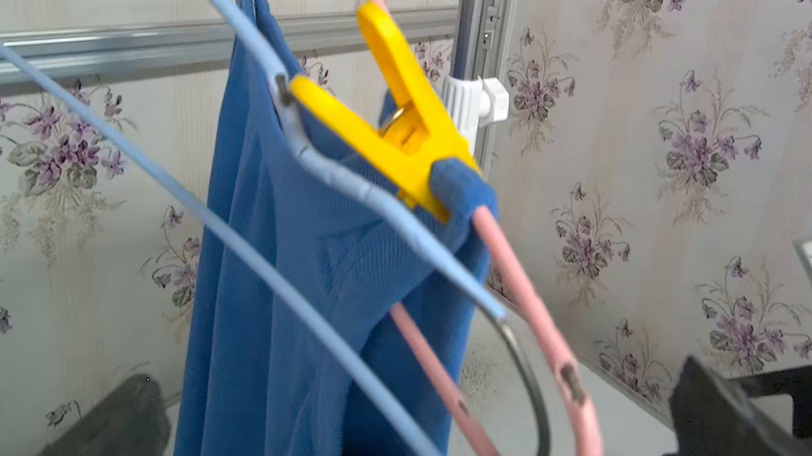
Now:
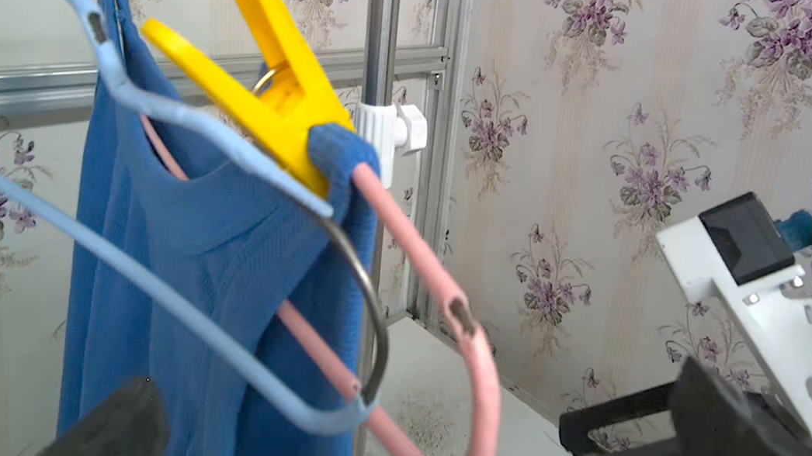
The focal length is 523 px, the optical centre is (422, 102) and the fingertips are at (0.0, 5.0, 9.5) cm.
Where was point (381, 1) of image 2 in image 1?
out of view
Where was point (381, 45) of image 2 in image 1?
[472, 25]
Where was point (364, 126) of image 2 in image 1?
[453, 99]
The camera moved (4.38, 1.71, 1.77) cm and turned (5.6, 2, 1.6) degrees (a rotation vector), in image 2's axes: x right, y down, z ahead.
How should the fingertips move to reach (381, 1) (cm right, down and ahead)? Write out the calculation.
In image 1: out of view, so can't triangulate
Depth ≈ 30.7 cm
Right of the camera ≈ -2.4 cm
Down from the camera ≈ -5.5 cm
From the fingertips = (right, down, depth) − fingertips = (-2.4, -5.5, 30.7) − (0.0, 5.0, 9.5) = (-2.4, -10.5, 21.2) cm
Between the fingers? no
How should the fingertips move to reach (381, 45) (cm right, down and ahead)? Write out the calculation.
In image 1: (472, 25)
Lens distortion: small
Without the rotation = (472, 25) rotated by (-5.6, -2, -1.6) degrees = (452, 76)
Disparity in x = 452 − 381 = 71 px
Pixels from centre = 452 − 422 = 30 px
Depth = (focal length × move right − pixels from centre × move ahead) / disparity = (523 × 4.38 − 30 × 1.77) / 71 = (2290.74 − 53.1) / 71 = 2237.64 / 71 = 31.5 cm
Right of the camera ≈ -2.5 cm
Down from the camera ≈ -3.2 cm
From the fingertips = (right, down, depth) − fingertips = (-2.5, -3.2, 31.5) − (0.0, 5.0, 9.5) = (-2.5, -8.2, 22.0) cm
Between the fingers? no
